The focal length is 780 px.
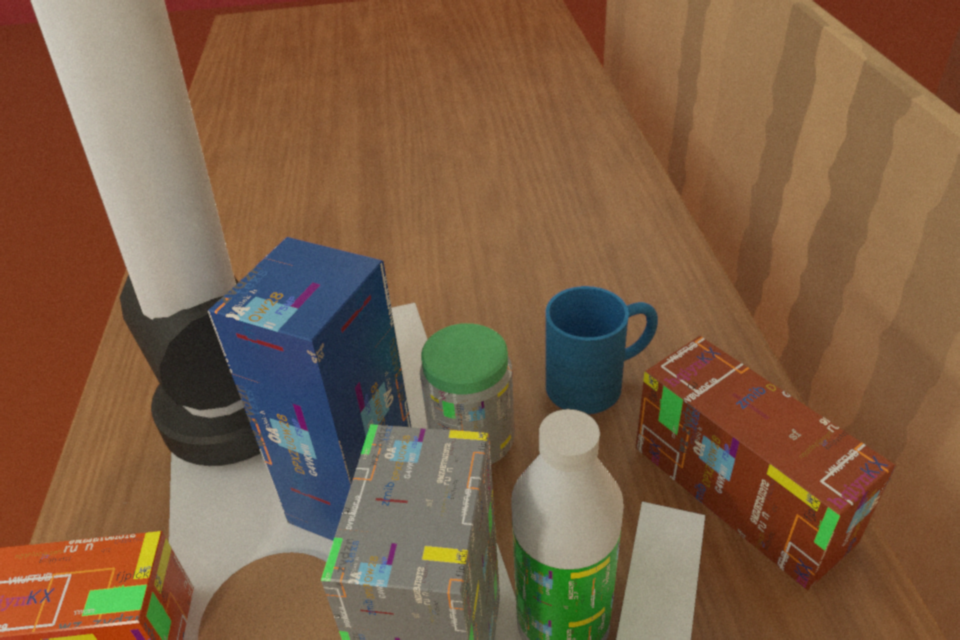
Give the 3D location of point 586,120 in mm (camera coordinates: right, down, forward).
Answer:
(142, -265, 1038)

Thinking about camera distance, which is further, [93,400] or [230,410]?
[93,400]

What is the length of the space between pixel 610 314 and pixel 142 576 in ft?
1.289

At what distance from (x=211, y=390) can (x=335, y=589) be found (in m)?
0.267

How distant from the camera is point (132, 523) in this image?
0.594m

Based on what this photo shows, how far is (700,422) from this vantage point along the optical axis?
21.15 inches

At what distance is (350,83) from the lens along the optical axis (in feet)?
3.821

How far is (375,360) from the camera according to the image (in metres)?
0.496

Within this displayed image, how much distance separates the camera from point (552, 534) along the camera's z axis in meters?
0.407

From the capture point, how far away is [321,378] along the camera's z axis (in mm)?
441

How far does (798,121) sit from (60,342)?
1788mm

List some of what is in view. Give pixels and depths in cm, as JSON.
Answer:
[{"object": "box", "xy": [313, 370], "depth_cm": 43.9}, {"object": "bottle", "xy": [566, 534], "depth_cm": 40.5}]

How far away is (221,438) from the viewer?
1.999ft

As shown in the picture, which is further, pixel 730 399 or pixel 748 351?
pixel 748 351

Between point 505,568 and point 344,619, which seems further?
point 505,568

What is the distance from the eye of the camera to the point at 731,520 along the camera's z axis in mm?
559

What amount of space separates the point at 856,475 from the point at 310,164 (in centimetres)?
73.6

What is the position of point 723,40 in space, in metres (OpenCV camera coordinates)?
(0.308, -0.353, 0.986)
